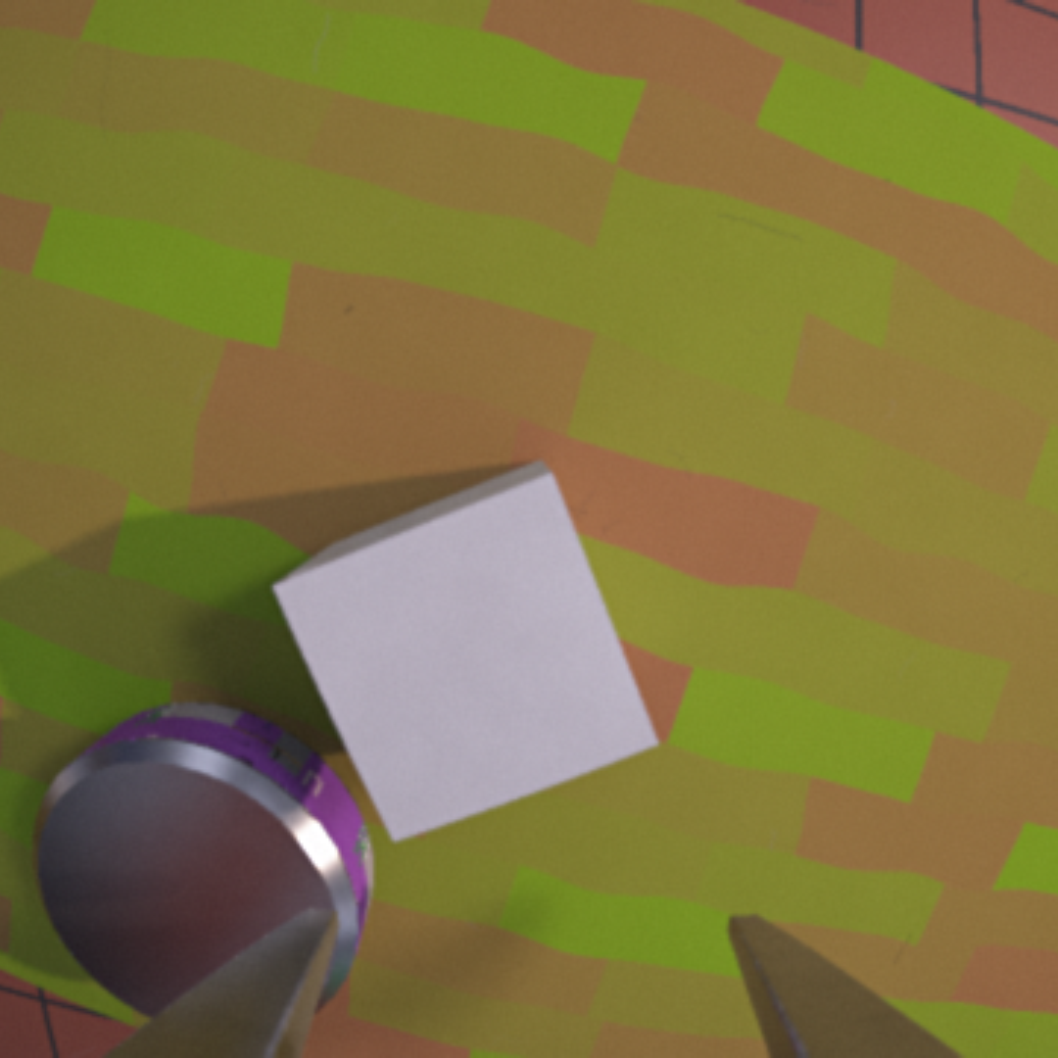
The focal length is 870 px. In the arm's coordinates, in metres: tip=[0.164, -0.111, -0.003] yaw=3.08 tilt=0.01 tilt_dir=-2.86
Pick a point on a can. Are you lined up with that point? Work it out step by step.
Can: pixel (195, 850)
Spot straight below the gripper: (528, 808)
Error right in the image: about -0.075 m
Error up in the image: about 0.001 m
Image right, in the arm's axes = (cos(yaw), sin(yaw)) = (cos(3.08), sin(3.08)) = (-0.998, 0.062)
Image up, in the arm's axes = (-sin(yaw), cos(yaw)) = (-0.062, -0.998)
Move = error right * image right + error up * image up = -0.075 * (-0.998, 0.062) + 0.001 * (-0.062, -0.998) = (0.075, -0.006) m
Goal = tip + move = (0.164, -0.111) + (0.075, -0.006) = (0.239, -0.117) m
Distance to move = sqrt(0.075^2 + (-0.006)^2) = 0.075 m
Lined up (within 0.02 m)? 0.075 >= 0.02, so no
